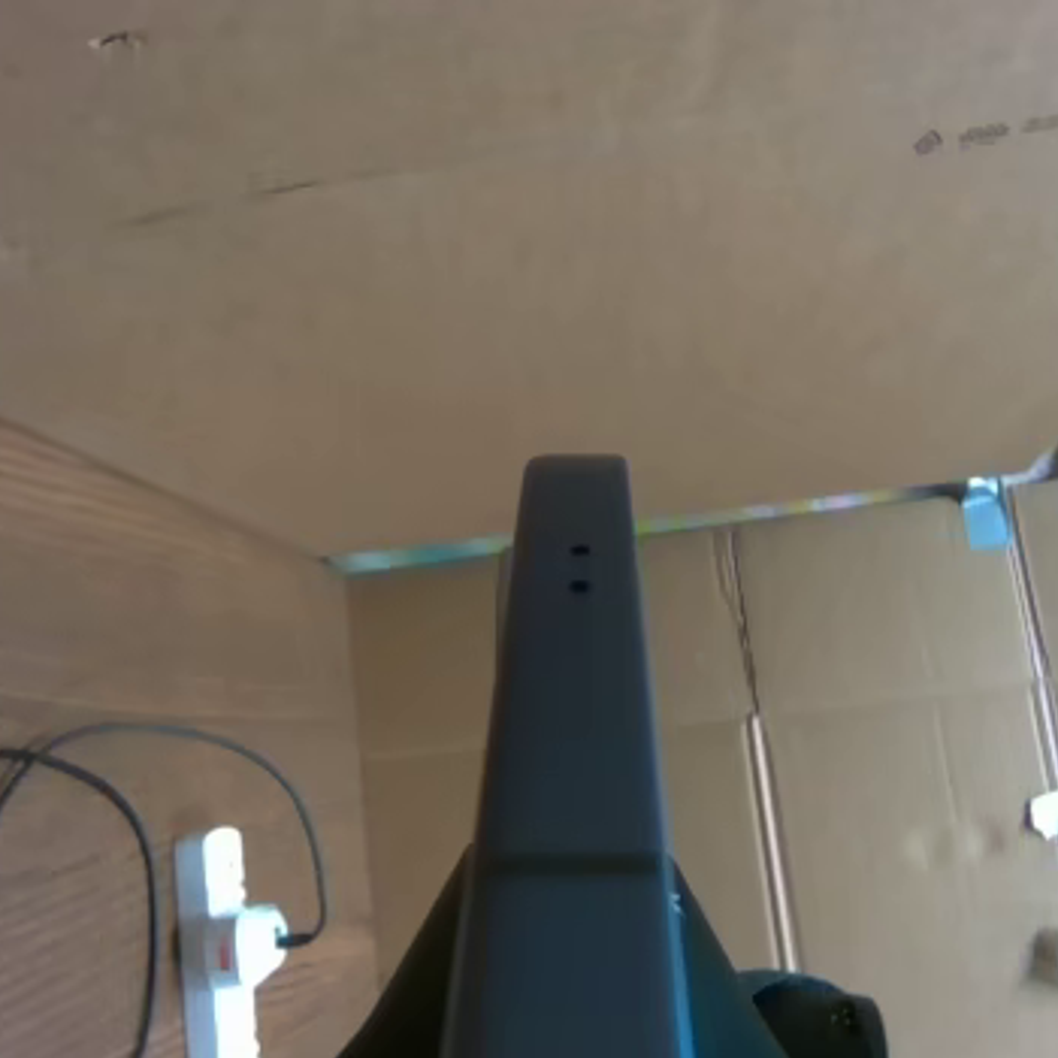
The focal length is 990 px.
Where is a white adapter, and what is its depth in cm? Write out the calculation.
Position in the image: (231, 932)
Endpoints: (179, 959), (285, 954)
Apparent size = √((285 − 179)² + (959 − 954)²) = 106 px
Real size ≈ 7.1 cm
Distance from the camera = focal length × real size / apparent size = 990 × 7.1 / 106 = 66.3 cm
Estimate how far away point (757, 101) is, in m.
0.380
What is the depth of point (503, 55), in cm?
33.8
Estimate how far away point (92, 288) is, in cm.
44.7
